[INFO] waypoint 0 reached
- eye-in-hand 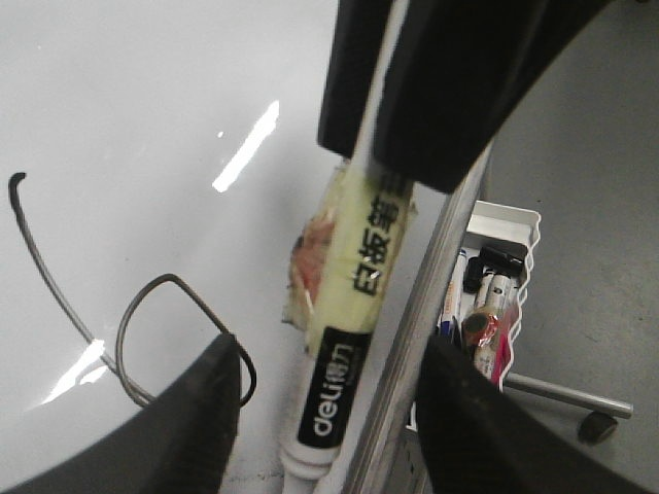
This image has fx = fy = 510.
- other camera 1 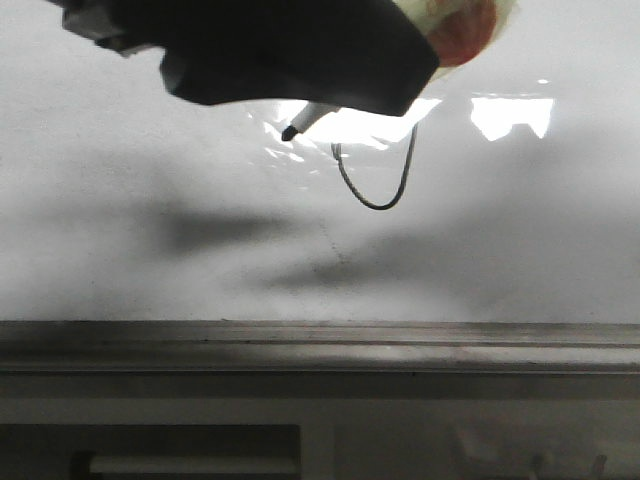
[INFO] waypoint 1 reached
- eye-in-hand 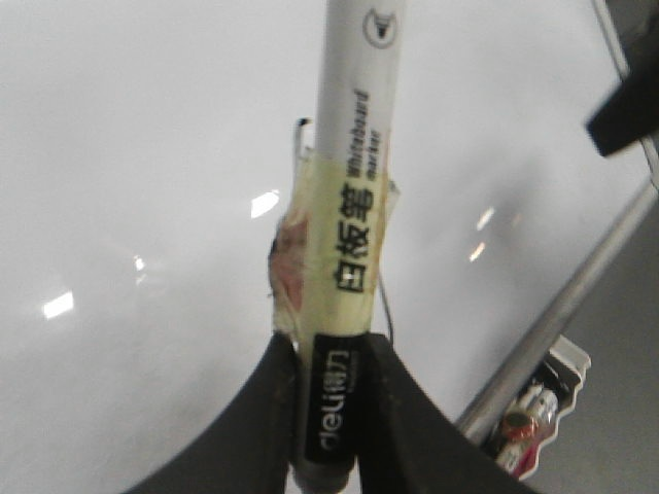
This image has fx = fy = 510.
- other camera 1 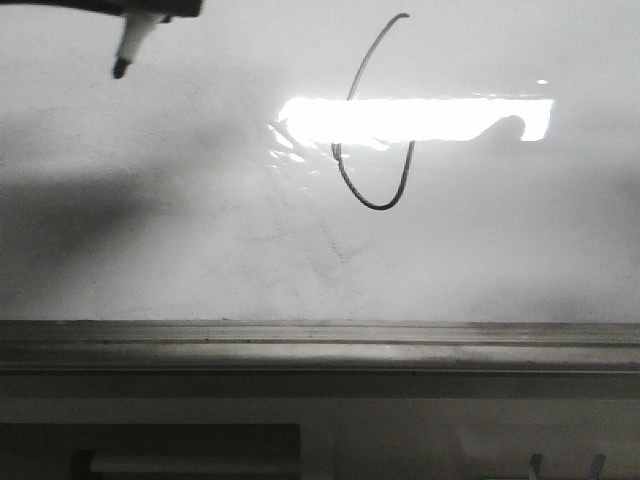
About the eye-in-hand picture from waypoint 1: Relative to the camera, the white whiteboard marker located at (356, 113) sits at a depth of 9cm.
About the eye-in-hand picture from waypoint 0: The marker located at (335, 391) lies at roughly 11cm from the camera.
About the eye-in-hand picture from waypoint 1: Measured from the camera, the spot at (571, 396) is 49cm away.
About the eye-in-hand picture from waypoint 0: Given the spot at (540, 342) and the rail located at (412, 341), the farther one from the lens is the spot at (540, 342).
